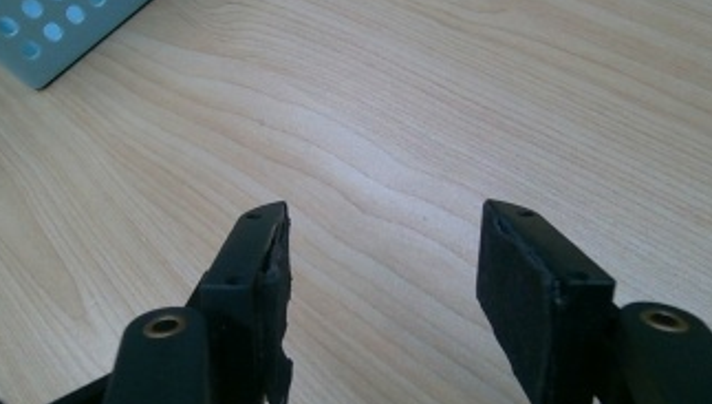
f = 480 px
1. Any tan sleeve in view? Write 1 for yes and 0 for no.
0
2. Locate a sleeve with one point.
I don't see a sleeve.
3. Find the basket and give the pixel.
(45, 7)
